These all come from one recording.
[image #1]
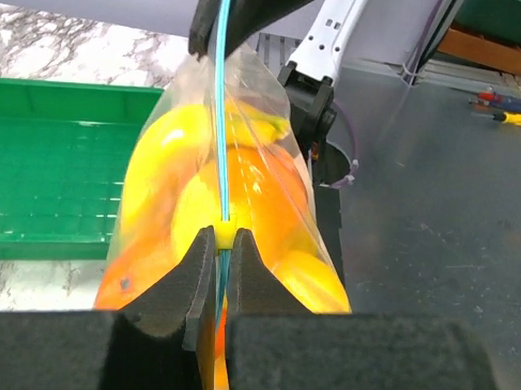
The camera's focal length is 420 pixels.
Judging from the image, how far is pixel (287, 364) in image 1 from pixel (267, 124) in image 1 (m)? 0.188 meters
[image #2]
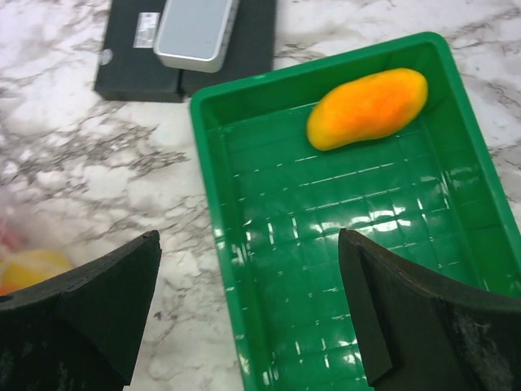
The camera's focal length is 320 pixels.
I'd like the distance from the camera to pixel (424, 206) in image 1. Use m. 0.617 meters
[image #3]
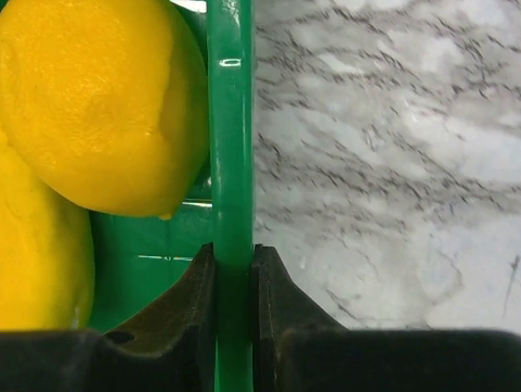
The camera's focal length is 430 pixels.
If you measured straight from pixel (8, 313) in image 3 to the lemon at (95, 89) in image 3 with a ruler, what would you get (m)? 0.106 meters
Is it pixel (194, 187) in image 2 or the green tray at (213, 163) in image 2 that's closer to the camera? the green tray at (213, 163) in image 2
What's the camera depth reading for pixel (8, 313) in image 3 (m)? 0.166 meters
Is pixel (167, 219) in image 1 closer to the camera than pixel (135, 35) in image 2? yes
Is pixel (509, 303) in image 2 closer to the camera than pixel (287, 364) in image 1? no
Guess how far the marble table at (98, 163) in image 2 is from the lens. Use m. 0.369 meters
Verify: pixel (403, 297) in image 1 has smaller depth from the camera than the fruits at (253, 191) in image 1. no
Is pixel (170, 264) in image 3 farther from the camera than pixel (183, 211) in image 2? no
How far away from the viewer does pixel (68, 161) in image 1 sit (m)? 0.537 meters
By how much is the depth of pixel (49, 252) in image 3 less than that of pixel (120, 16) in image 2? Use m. 0.209 meters
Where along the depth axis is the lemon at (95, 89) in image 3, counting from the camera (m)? 0.116 meters
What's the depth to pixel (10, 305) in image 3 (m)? 0.165 meters
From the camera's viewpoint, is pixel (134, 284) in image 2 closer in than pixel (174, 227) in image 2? yes
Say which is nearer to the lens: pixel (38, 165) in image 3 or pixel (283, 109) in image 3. pixel (38, 165) in image 3
